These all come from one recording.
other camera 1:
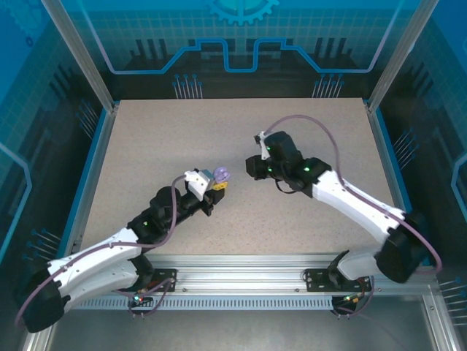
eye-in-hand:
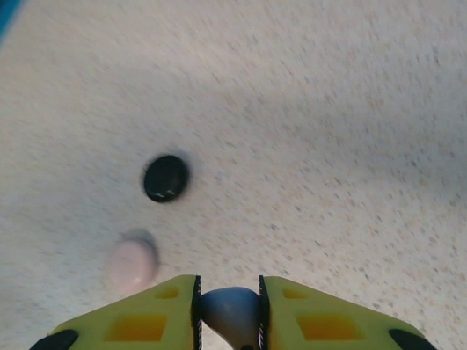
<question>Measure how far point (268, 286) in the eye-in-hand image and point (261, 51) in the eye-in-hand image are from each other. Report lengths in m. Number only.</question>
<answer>0.315</answer>
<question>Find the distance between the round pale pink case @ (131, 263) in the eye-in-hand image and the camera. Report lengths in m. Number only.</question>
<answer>0.313</answer>
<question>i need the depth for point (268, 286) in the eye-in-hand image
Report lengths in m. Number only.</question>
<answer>0.083</answer>
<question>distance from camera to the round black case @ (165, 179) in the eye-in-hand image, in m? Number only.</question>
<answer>0.328</answer>
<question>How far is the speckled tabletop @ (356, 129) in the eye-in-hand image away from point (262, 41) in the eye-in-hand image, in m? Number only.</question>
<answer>0.140</answer>
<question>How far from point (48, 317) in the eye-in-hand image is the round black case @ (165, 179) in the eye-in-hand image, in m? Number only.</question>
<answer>0.190</answer>
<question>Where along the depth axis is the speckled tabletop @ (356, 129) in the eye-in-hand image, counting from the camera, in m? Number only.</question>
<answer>0.300</answer>
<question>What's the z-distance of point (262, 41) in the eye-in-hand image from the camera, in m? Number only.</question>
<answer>0.360</answer>
